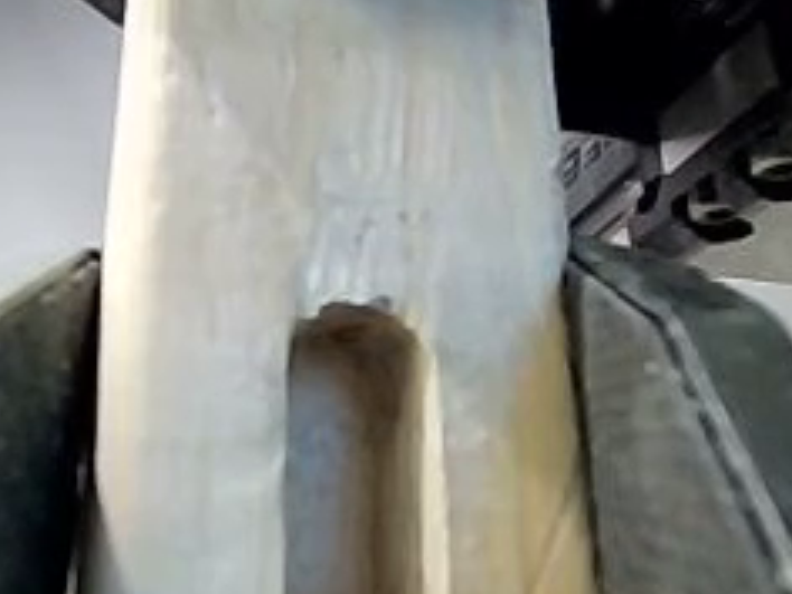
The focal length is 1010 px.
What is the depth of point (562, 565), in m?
0.08
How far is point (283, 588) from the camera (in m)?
0.07
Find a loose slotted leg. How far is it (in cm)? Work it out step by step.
Location: (333, 78)
Opposite edges: (99, 426), (572, 426)
Size in the image = 572 - 99 = 473 px
Physical size ~ 3.7 cm
Depth = focal length * physical size / size in the image = 1010 * 3.7 / 473 = 7.9 cm
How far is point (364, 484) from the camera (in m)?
0.08
